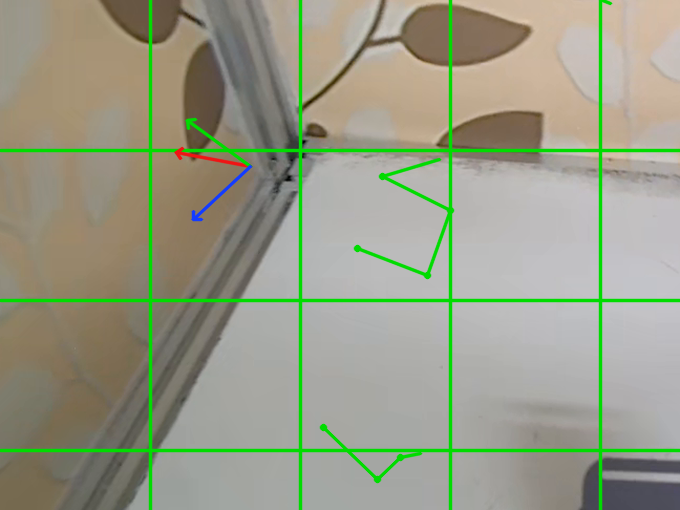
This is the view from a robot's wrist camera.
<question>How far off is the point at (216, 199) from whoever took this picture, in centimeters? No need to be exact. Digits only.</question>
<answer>66</answer>
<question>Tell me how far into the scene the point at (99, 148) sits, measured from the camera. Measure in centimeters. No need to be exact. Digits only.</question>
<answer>53</answer>
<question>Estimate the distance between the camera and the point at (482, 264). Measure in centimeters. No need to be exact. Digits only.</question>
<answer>53</answer>
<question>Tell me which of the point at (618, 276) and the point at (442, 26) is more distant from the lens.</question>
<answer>point at (442, 26)</answer>
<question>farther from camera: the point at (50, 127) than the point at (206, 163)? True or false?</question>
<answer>false</answer>
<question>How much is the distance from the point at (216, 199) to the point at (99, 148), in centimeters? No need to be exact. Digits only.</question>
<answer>14</answer>
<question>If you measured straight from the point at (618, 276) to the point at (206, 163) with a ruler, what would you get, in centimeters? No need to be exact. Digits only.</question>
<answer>35</answer>
